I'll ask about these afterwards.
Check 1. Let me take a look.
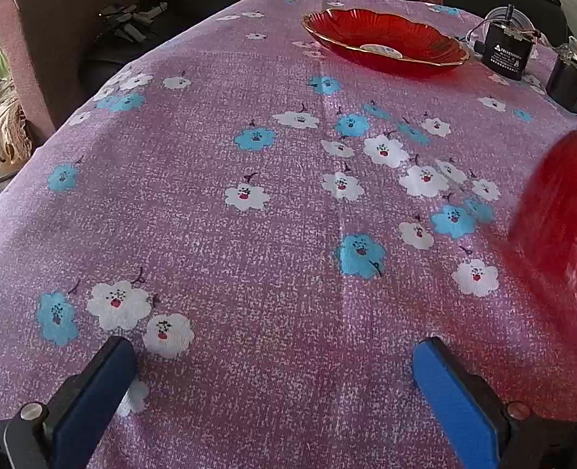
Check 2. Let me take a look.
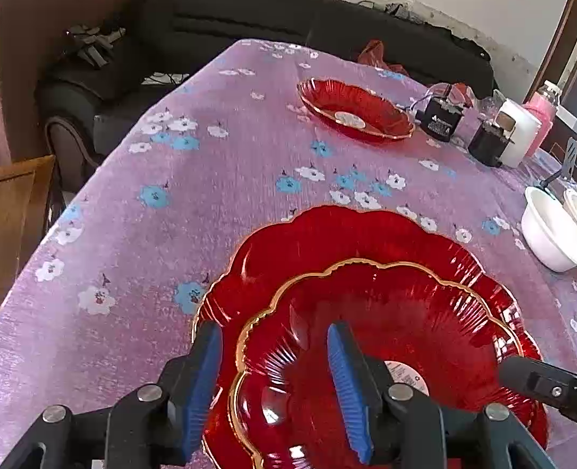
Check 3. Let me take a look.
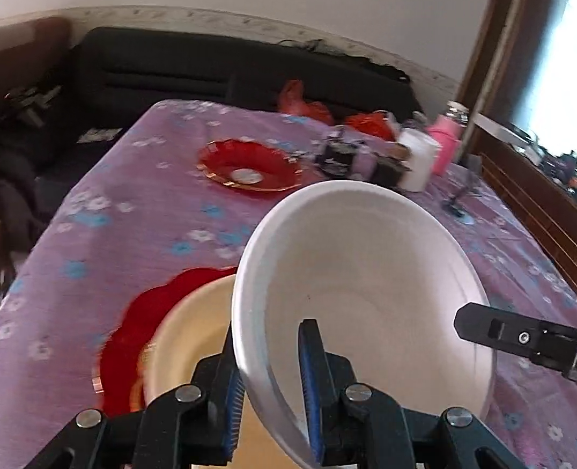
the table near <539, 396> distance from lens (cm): 28.4
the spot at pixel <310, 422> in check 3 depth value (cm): 7.6
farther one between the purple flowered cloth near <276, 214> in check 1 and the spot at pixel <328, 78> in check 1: spot at pixel <328, 78> in check 1
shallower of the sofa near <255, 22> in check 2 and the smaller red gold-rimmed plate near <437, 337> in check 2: smaller red gold-rimmed plate
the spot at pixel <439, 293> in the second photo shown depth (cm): 18.7
